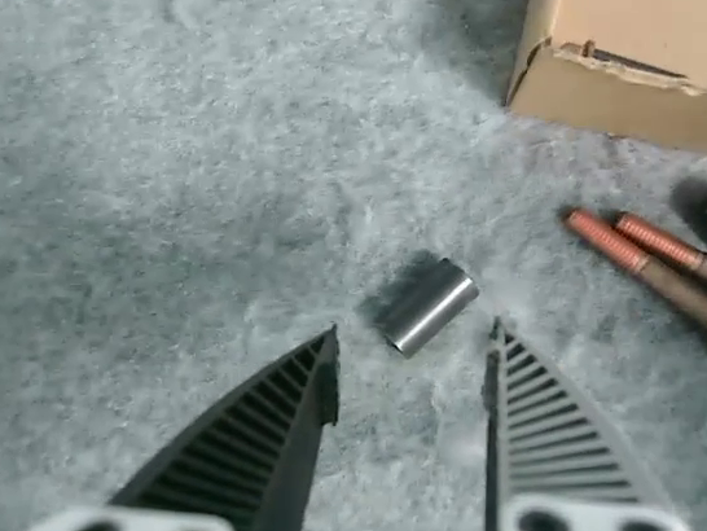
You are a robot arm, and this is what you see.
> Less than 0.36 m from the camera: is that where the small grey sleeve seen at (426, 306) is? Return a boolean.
true
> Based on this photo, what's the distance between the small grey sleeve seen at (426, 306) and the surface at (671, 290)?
0.080 m
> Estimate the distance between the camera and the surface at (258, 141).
0.214 m
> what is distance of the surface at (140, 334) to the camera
0.207 m
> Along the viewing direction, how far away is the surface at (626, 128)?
0.201 m
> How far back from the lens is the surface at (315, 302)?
0.205 m
